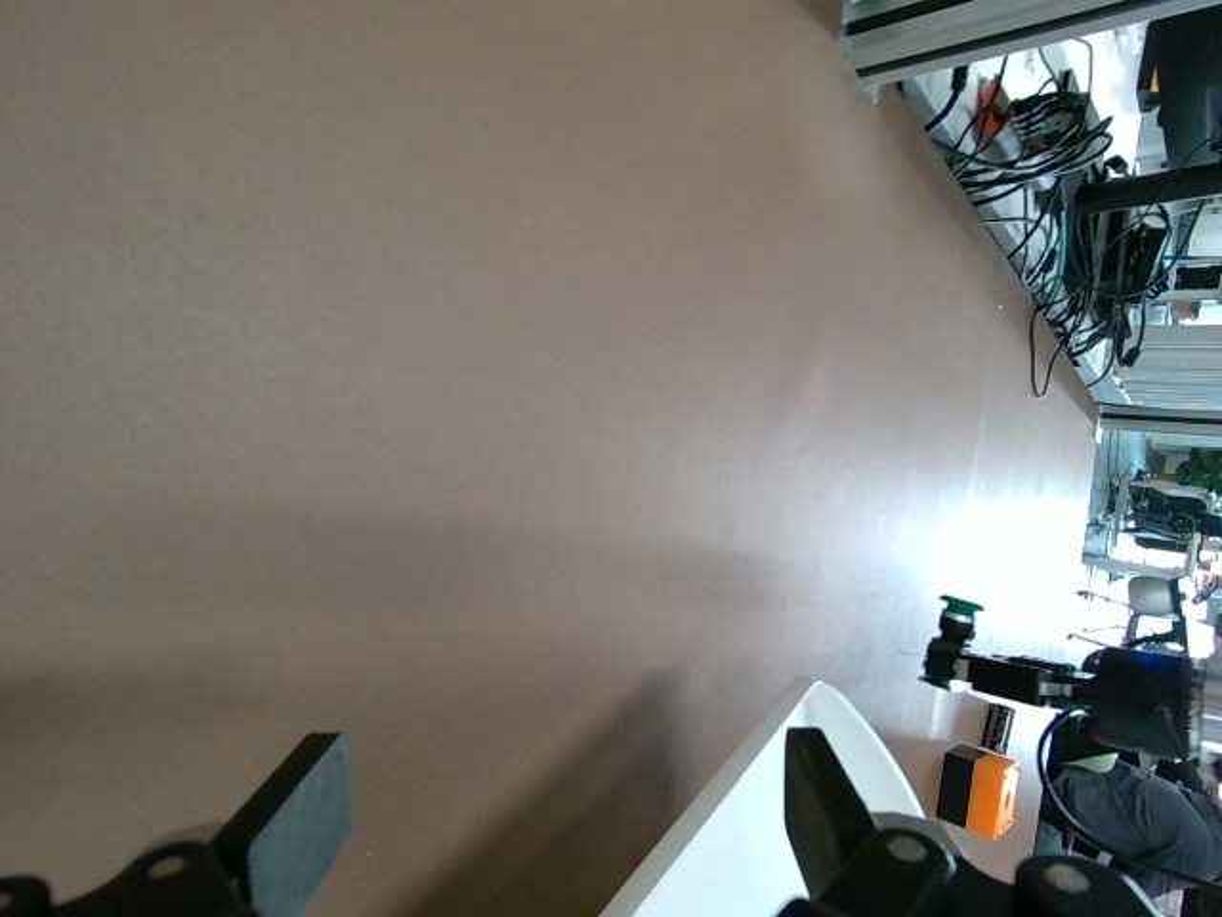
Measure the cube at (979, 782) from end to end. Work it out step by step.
Physical size ≈ 9.1 cm
Edges: (972, 831), (984, 749)
Apparent size = √((984 − 972)² + (831 − 749)²) = 83 px
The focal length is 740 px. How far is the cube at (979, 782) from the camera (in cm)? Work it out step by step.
Depth = focal length × physical size / apparent size = 740 × 9.1 / 83 = 81.1 cm
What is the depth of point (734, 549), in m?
0.458
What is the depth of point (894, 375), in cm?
62.6
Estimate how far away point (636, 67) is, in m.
0.347
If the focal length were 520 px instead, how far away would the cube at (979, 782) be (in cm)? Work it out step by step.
Depth = focal length × physical size / apparent size = 520 × 9.1 / 83 = 57.0 cm
